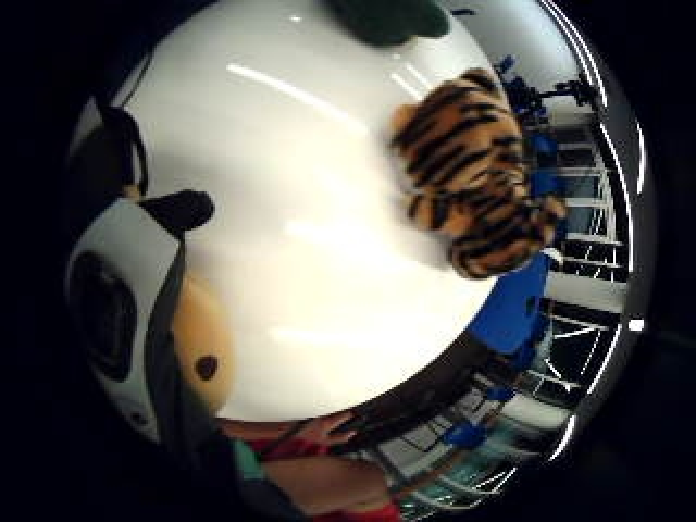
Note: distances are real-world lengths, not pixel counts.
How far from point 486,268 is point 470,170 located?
6.9 cm

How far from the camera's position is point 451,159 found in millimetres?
74

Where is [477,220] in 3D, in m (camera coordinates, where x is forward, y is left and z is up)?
(0.090, -0.081, 0.020)

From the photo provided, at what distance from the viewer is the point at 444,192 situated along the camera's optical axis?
94 mm

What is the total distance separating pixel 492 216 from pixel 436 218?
37 mm

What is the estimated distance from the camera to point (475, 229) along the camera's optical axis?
9.3 centimetres

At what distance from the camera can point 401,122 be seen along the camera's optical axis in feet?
0.270

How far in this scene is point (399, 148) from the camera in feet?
0.301

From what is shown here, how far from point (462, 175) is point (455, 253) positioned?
6.4cm

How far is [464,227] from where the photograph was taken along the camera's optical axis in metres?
0.098

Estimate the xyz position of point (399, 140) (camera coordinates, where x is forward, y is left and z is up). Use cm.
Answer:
(8.8, -2.8, 6.9)

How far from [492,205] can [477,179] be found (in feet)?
0.063

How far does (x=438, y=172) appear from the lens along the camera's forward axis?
0.272 ft

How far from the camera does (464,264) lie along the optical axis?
0.109 m

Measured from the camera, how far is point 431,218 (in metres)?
0.099

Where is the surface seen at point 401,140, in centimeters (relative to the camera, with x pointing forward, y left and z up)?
(8.7, -3.0, 6.9)
